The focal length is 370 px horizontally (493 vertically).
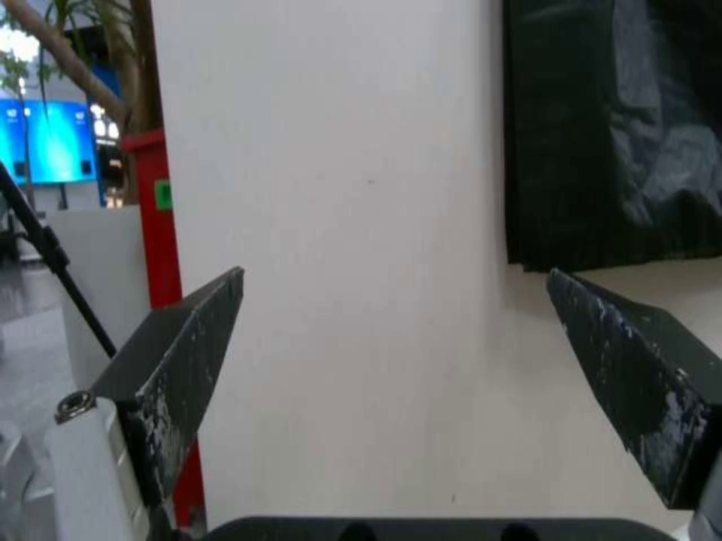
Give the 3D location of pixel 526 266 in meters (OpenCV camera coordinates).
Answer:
(0.178, -0.004, 0.393)

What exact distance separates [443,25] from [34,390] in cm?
158.6

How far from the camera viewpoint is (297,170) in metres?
0.464

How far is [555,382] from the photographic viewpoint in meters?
0.448

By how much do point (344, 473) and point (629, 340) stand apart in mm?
479

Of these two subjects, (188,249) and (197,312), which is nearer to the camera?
(197,312)

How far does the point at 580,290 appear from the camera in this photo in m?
0.104

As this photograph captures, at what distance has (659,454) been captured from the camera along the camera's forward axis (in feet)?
0.253

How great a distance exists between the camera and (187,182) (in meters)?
0.494

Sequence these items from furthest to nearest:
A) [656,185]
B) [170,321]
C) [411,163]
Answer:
1. [411,163]
2. [656,185]
3. [170,321]

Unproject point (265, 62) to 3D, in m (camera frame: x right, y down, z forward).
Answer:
(-0.121, -0.196, 0.455)

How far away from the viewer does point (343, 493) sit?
0.516 meters

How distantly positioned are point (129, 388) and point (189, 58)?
0.493 metres

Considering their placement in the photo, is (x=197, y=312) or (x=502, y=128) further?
(x=502, y=128)

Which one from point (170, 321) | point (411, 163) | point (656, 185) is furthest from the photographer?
point (411, 163)

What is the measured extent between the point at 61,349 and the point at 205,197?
1582mm

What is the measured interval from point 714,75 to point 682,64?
0.030m

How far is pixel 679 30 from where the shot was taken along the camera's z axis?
348 millimetres

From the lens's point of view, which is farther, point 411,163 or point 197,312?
point 411,163

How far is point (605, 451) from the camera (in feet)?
1.481

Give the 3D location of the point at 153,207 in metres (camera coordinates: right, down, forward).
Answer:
(-0.372, -0.086, 0.649)

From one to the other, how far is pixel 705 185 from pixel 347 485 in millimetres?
484

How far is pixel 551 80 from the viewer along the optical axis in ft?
1.187
